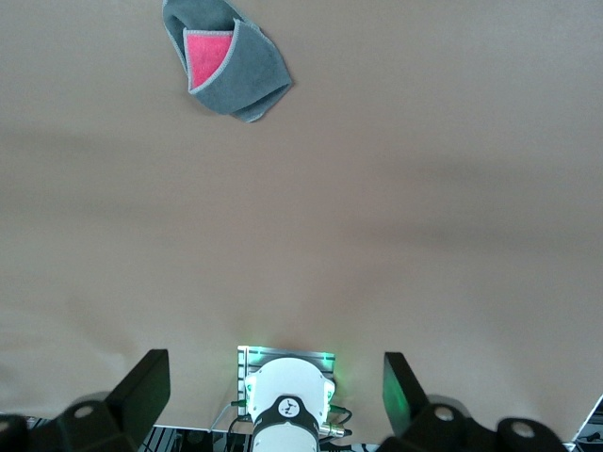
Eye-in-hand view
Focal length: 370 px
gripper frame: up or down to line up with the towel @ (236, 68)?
Move the gripper up.

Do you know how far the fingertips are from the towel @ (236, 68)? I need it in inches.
My estimate: 16.1 inches.

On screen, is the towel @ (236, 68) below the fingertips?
No.

